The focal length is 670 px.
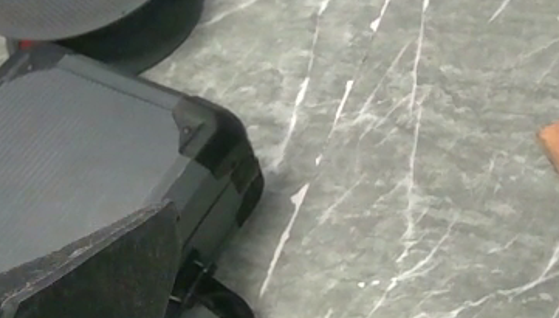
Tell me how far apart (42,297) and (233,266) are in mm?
427

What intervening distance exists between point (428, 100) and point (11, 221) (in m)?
0.328

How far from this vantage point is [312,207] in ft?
1.762

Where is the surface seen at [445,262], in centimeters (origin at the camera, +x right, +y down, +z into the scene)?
(12.3, 7.7, 48.6)

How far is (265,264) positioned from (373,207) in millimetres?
93

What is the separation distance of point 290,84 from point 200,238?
19.1cm

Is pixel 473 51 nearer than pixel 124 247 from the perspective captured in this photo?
No

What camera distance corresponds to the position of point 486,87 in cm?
56.5

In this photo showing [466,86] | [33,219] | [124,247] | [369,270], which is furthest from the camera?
[466,86]

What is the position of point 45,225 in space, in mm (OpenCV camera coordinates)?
(-144, 42, 457)

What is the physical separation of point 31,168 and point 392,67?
30.2cm

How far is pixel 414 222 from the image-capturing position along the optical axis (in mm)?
510

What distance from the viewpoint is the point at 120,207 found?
452 millimetres

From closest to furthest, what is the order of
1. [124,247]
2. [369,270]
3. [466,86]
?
1. [124,247]
2. [369,270]
3. [466,86]

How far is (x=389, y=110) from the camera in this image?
573mm

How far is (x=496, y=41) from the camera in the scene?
592 mm

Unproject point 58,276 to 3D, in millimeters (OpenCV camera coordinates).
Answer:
(-32, 17, 108)

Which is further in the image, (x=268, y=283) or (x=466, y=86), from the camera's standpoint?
(x=466, y=86)

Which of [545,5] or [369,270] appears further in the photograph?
[545,5]

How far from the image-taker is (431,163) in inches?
21.06

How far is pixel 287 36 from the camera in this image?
2.123 ft

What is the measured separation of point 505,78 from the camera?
1.860 ft

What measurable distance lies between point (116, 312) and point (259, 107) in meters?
0.484
